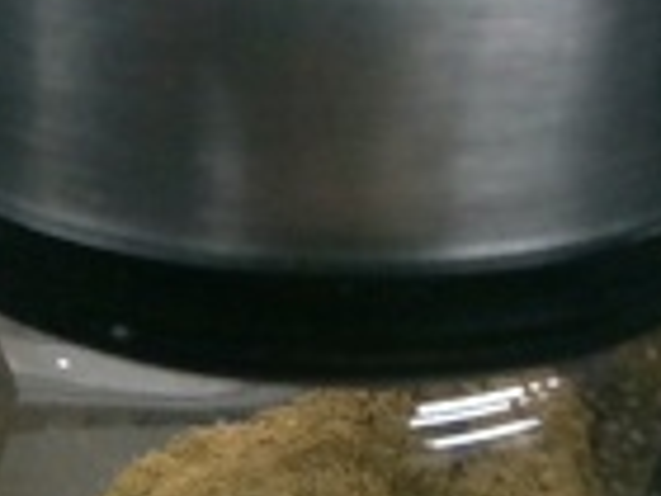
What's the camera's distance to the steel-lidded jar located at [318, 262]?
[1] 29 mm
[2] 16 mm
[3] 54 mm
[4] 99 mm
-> [3] 54 mm
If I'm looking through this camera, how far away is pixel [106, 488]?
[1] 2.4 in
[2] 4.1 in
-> [1] 2.4 in
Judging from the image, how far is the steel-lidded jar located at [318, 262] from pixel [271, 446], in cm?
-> 1.2 cm
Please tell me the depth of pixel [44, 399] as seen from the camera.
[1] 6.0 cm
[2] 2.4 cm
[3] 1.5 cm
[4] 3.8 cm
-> [1] 6.0 cm
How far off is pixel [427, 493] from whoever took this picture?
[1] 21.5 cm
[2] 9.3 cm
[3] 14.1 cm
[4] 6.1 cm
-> [4] 6.1 cm
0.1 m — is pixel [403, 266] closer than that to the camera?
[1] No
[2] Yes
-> [2] Yes
